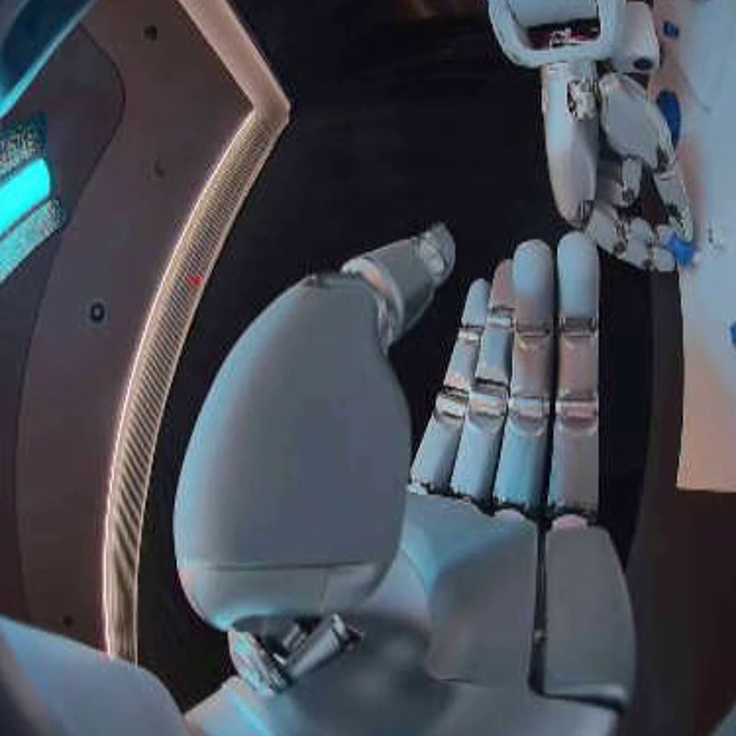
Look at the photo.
> What's the extra depth of pixel (265,79) beyond pixel (395,185) in centimeters? No need to be exact. Digits only.
53
> Is the distance from the camera to pixel (432,156) smaller than the distance from the camera to pixel (165,326)? Answer yes or no.
Yes
> Taking depth into account, what's the distance between pixel (405,132) and pixel (165,326) in centimeters? No need to be exact. Digits only.
132
> What's the length of the vector from pixel (395,185) to pixel (265,79) in centimeters? No need to be exact. Digits only.
149
